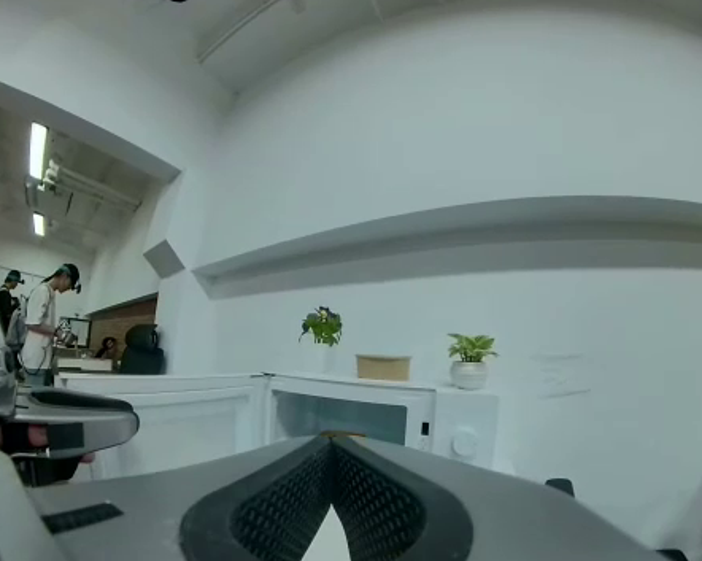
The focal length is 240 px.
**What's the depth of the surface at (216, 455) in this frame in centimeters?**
32.0

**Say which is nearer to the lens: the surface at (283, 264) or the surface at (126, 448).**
surface at (126, 448)

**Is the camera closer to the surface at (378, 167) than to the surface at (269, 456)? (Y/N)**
N

